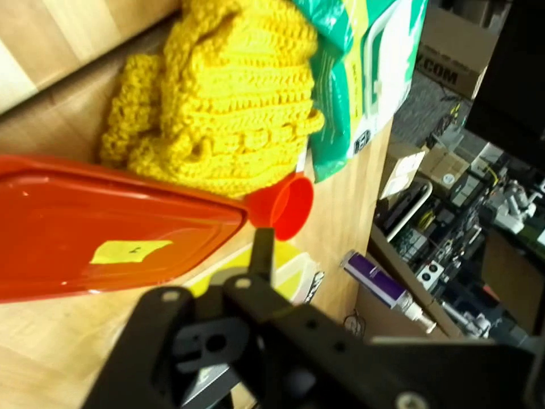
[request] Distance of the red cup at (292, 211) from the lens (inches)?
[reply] That's 18.3 in.
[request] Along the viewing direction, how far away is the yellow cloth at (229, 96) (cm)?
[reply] Roughly 26.8 cm from the viewpoint.
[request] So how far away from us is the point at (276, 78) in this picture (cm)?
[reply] That's 29.7 cm.
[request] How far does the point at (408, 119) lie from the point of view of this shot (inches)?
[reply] That's 113.8 in.
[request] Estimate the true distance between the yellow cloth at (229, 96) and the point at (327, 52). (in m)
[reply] About 0.101 m apart.
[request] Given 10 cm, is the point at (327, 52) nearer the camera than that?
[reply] No
